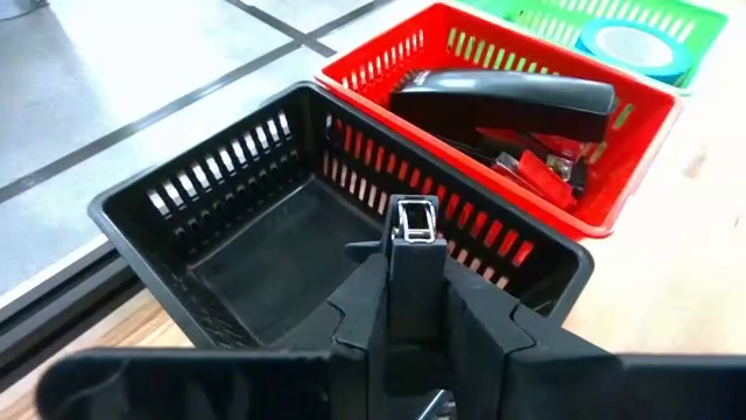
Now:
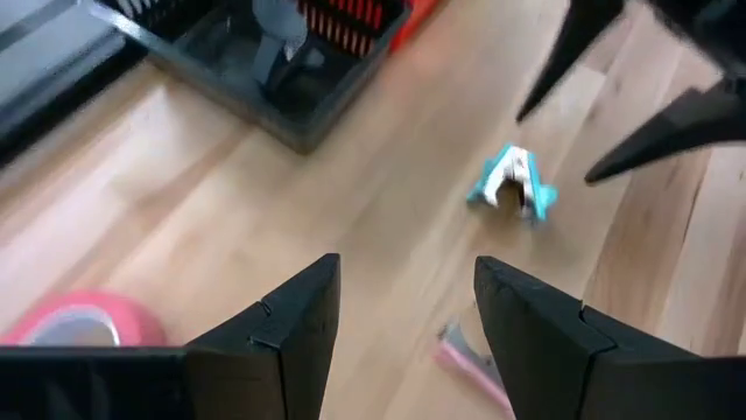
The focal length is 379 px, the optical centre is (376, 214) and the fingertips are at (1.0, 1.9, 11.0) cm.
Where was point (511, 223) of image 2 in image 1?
out of view
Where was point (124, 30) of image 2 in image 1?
[121, 258]
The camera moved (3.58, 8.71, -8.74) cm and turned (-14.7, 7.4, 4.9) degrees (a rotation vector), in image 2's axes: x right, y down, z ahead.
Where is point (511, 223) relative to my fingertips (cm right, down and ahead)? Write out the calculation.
Match in image 1: out of view, so can't triangulate
Estimated depth ≈ 23.4 cm
Right of the camera = (x - centre x) · depth / focal length = (511 - 376) · 23.4 / 379 = 8.3 cm
Down from the camera = (y - centre y) · depth / focal length = (223 - 214) · 23.4 / 379 = 0.6 cm
From the fingertips = (right, down, depth) - fingertips = (8.3, 0.6, 23.4) - (1.0, 1.9, 11.0) = (7.3, -1.3, 12.4) cm
Between the fingers? no
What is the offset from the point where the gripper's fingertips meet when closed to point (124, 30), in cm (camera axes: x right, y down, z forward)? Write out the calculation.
Match in image 1: (121, 258)
Lens distortion: small
Corrected for the turn = (121, 258) rotated by (14.7, -7.4, -4.9) degrees = (45, 186)
Shift in y = 186 - 30 = 156 px
Pixels from centre = 186 - 214 = -28 px
Depth = (focal length · move down - pixels from centre · move ahead) / shift = (379 · 8.71 - (-28) · (-8.74)) / 156 = (3301.09 - 244.72) / 156 = 3056.37 / 156 = 19.6 cm
Right of the camera ≈ -13.2 cm
Down from the camera ≈ -9.7 cm
From the fingertips = (right, down, depth) - fingertips = (-13.2, -9.7, 19.6) - (1.0, 1.9, 11.0) = (-14.2, -11.6, 8.6) cm
Between the fingers? no
